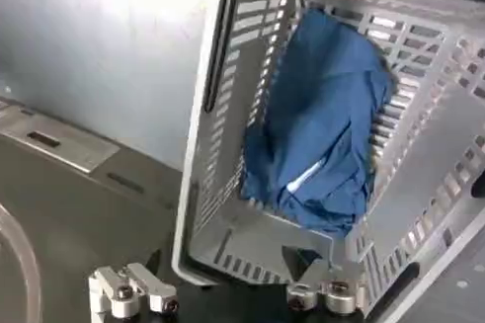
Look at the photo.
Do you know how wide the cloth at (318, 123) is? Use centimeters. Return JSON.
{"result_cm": 16.0}
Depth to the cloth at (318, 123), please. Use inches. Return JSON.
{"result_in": 17.9}
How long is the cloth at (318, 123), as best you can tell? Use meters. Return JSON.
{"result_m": 0.289}
